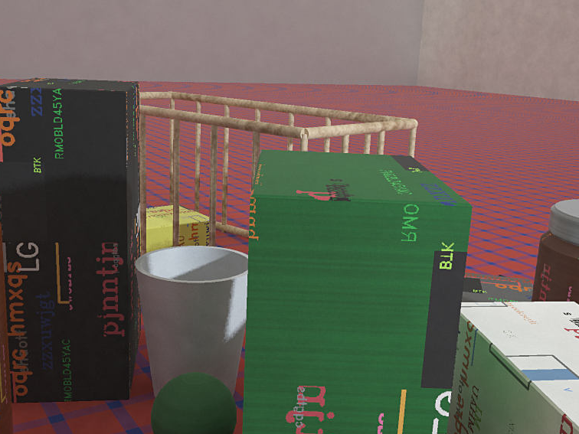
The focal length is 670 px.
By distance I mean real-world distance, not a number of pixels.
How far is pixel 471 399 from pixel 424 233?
0.117m

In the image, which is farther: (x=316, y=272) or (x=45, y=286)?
(x=45, y=286)

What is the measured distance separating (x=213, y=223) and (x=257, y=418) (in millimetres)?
339

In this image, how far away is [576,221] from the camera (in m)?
0.355

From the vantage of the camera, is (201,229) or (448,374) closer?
(448,374)

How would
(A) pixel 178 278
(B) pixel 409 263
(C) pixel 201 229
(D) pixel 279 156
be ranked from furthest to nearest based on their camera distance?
1. (C) pixel 201 229
2. (A) pixel 178 278
3. (D) pixel 279 156
4. (B) pixel 409 263

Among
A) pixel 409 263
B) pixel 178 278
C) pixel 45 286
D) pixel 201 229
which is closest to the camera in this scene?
pixel 409 263

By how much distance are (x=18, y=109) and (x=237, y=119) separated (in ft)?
0.639

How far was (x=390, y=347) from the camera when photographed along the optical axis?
8.36 inches

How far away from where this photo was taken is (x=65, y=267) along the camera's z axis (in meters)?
0.366

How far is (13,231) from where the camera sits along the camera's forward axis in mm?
358

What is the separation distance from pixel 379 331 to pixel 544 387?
6.9 cm

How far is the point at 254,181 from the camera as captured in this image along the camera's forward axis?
0.223 metres

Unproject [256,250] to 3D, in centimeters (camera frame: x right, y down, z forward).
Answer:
(-1.0, 1.0, 20.4)

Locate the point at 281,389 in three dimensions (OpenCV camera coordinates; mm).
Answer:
(-3, 55, 215)

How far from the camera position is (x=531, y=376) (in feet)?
0.795

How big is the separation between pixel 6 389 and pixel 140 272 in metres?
0.103

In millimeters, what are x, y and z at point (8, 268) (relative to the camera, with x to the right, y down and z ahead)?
(-152, 28, 362)

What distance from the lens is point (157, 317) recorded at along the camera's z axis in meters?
0.367

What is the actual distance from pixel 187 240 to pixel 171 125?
0.172 metres

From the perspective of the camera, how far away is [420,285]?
20.7 centimetres

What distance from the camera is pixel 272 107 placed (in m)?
0.677

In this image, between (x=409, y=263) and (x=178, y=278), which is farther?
(x=178, y=278)
